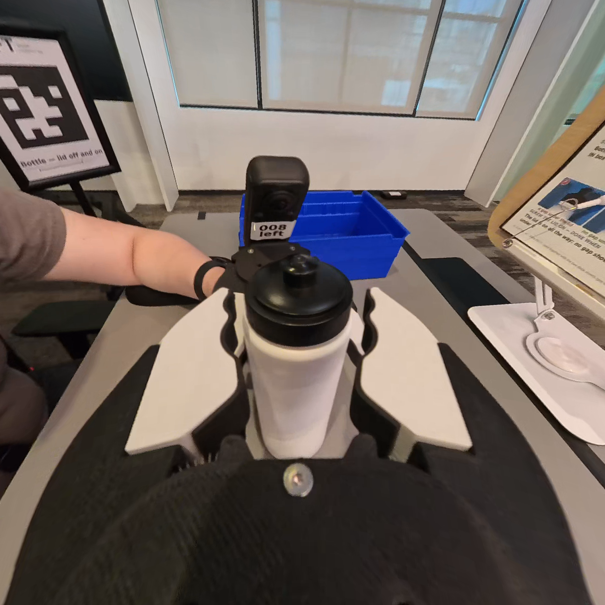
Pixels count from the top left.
* **pixel <492, 70> depth from viewpoint:** 246 centimeters
* **dist pixel <258, 73> to pixel <567, 222>:** 278 centimeters
* **distance pixel <91, 357> to pixel <295, 344>:** 36 centimeters
* **viewer distance to pixel <91, 357>:** 35 centimeters
